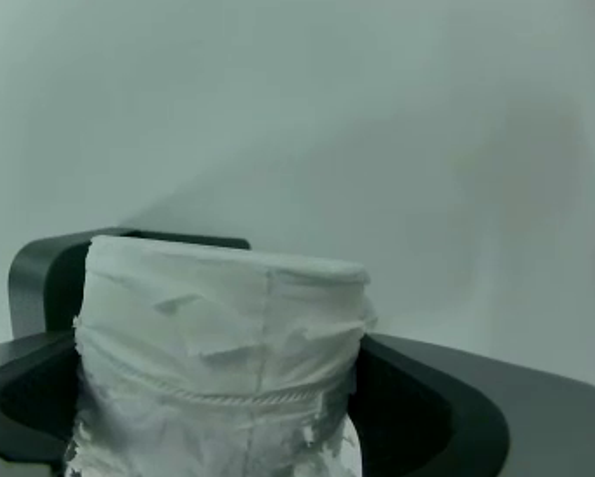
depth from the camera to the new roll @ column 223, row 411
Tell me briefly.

Close to 62 mm.

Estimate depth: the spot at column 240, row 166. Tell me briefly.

About 155 mm from the camera.

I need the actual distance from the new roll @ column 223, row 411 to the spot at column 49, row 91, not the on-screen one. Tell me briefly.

226 mm or so.

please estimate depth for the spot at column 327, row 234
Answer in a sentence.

The camera is 171 mm from the spot at column 327, row 234.

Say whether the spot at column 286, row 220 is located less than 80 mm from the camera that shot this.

no

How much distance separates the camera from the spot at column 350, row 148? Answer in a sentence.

It's about 166 mm away.

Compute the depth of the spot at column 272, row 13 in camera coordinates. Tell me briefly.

About 144 mm.

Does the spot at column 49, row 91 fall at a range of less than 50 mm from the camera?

no

